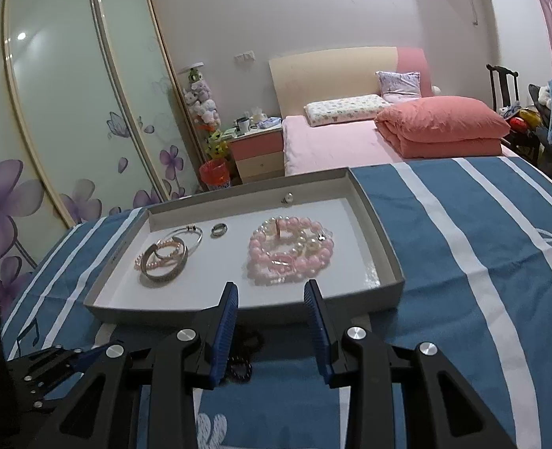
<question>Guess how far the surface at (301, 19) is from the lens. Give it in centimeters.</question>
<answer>156.6</answer>
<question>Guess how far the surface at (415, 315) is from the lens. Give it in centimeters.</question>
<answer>16.4</answer>
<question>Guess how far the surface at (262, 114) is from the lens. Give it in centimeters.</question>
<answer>198.7</answer>
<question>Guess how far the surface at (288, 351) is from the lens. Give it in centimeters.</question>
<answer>17.0</answer>
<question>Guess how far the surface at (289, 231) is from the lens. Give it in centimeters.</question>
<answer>27.2</answer>
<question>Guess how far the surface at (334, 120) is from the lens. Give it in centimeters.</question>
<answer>163.2</answer>
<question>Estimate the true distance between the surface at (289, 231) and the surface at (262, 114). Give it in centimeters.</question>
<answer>197.4</answer>
